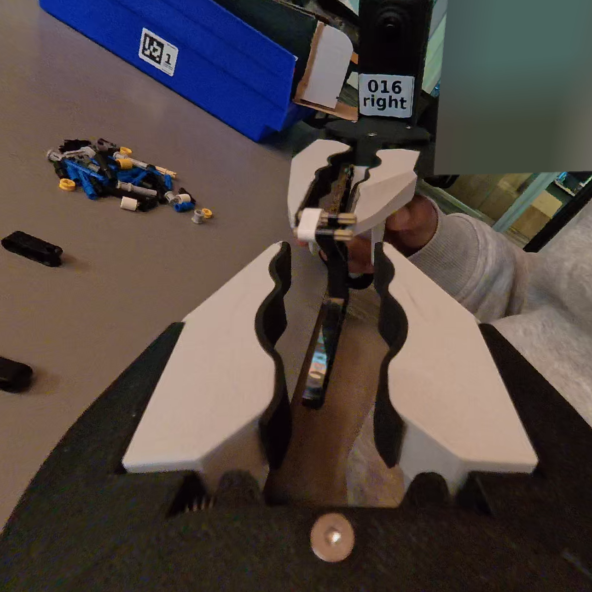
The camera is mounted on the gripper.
What's the depth to the white bush near x=307, y=227? 0.154 m
What's the range from the camera to the blue bin near x=165, y=34? 0.398 m
What's the camera depth reading for the long black beam near x=325, y=345? 0.162 m
Depth of the spot at x=368, y=343 from the viewer? 0.270 m
Tell me the distance between the camera and the spot at x=483, y=274. 0.306 m
Depth reading at the spot at x=119, y=95? 0.365 m
